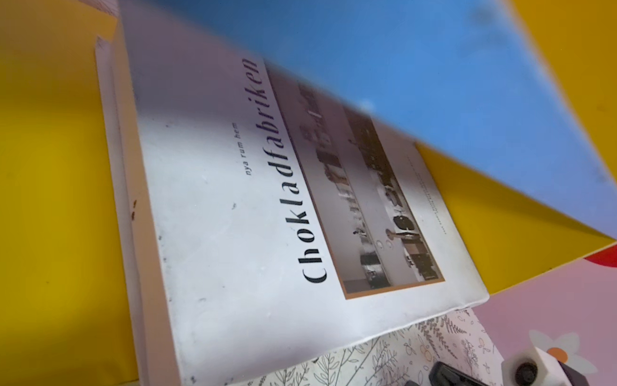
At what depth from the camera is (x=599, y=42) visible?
0.771 ft

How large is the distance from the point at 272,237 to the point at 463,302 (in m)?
0.163

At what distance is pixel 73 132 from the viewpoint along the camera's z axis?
143mm

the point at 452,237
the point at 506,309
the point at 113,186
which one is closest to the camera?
the point at 113,186

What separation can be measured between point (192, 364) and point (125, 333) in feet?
0.151

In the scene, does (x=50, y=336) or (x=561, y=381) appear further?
(x=561, y=381)

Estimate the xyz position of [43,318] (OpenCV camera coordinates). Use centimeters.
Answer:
(-8.9, 3.9, 9.9)

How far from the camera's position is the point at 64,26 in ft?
0.578

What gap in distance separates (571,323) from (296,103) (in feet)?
1.205

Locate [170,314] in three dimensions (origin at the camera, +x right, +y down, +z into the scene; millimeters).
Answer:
(-41, 34, 90)

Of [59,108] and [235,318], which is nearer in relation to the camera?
[235,318]

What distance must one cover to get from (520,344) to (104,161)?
1.469 feet

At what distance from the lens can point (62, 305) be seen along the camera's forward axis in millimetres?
104

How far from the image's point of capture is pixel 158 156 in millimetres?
117

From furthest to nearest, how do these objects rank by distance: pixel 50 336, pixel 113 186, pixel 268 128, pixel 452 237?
pixel 452 237 → pixel 268 128 → pixel 113 186 → pixel 50 336

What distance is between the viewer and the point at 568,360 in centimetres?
34.0

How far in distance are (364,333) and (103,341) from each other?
10.6cm

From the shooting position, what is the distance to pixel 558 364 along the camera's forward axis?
22.0 centimetres

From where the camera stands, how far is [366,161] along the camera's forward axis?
227mm

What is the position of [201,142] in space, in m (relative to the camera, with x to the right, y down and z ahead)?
(-0.045, -0.018, 0.134)

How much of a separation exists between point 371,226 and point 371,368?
0.086 m

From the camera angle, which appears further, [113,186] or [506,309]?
[506,309]

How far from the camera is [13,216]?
0.110 metres
